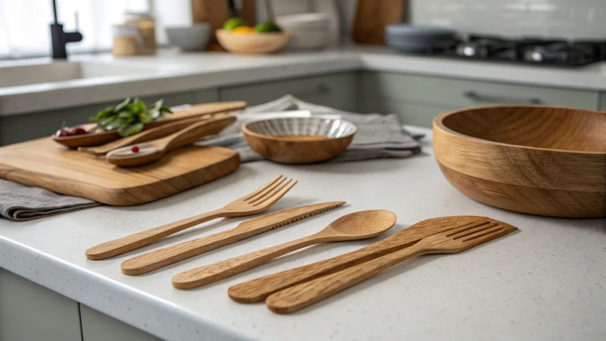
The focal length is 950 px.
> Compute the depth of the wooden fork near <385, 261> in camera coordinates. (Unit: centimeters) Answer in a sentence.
The z-distance from the camera to the wooden fork near <385, 261> is 66.6cm.
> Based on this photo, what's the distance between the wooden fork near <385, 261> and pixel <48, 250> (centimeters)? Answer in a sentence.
As the crow flies, the wooden fork near <385, 261> to pixel <48, 250> is 25.3cm.
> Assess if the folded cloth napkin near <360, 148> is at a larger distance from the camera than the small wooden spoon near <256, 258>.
Yes.
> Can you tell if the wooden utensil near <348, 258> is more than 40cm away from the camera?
Yes.
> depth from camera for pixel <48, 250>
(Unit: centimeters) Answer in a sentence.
Pixel <48, 250> lies at roughly 71.0cm from the camera.
